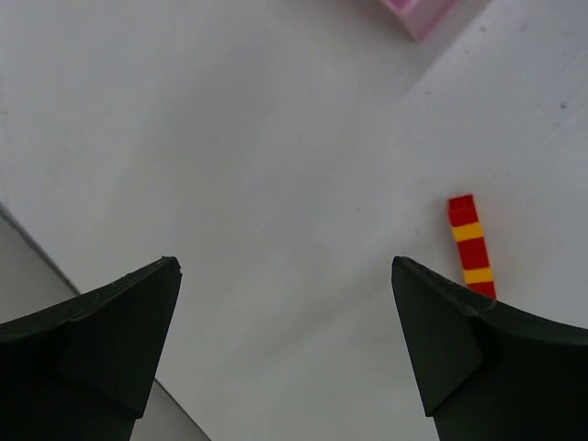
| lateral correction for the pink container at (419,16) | right by 6.7 cm |
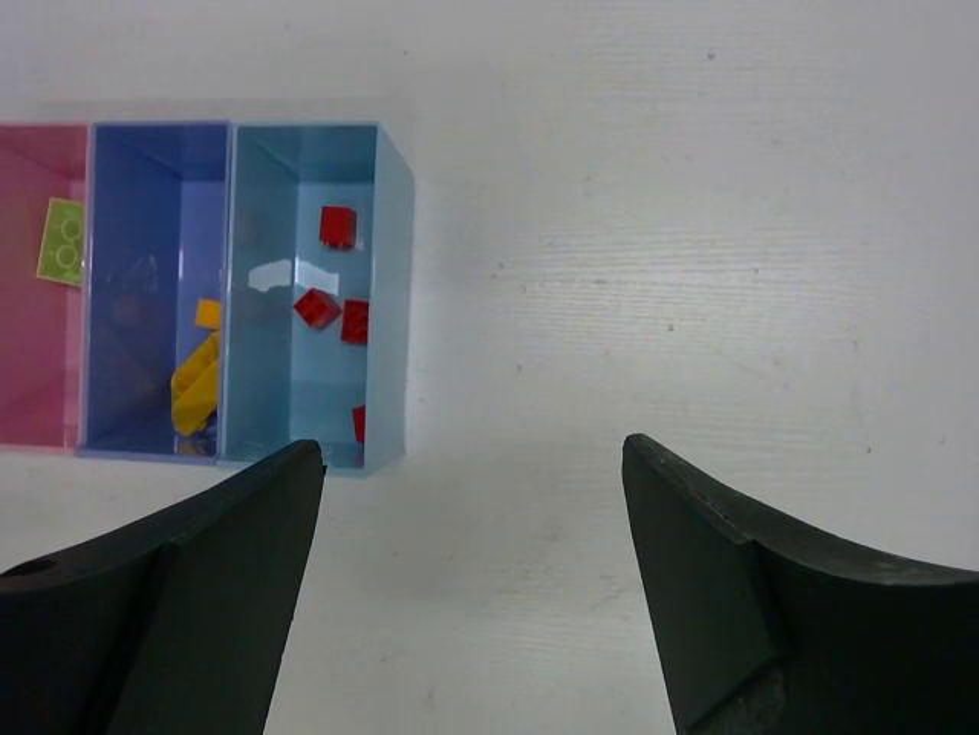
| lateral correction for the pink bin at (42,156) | left by 24.8 cm |
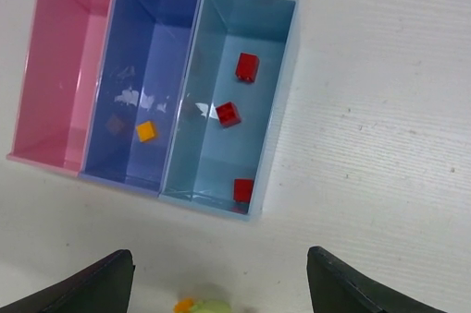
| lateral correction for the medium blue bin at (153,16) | left by 6.9 cm |
